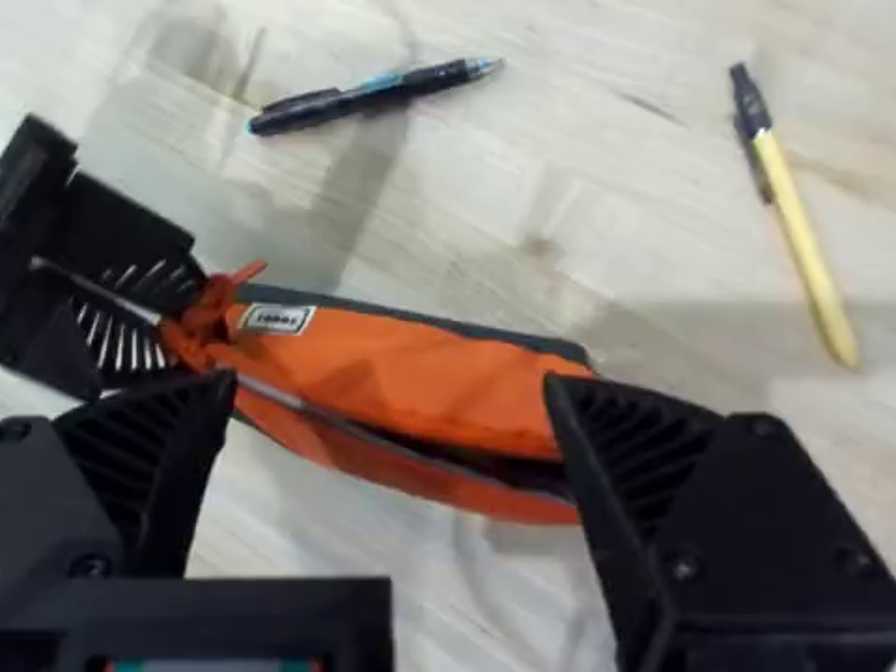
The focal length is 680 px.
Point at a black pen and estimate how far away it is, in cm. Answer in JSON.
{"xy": [366, 94], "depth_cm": 37.2}
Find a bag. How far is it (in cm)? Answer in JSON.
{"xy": [413, 381], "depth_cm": 29.0}
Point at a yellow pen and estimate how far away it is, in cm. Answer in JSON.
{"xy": [796, 215], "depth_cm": 31.2}
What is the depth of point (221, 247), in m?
0.409
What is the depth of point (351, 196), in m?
0.385
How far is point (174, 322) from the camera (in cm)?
31.1
